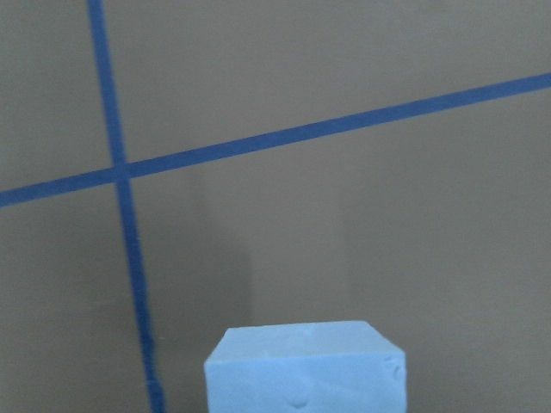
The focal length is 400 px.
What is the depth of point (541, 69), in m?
0.265
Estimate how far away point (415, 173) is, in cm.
26.0
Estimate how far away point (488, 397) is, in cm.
25.2
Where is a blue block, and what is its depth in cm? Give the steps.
Position in the image: (312, 367)
Endpoints: (204, 366), (405, 366)
Size in pixels = 405 - 204 = 201 px
True size ~ 7.0 cm
Depth = focal length * true size / size in pixels = 400 * 7.0 / 201 = 13.9 cm
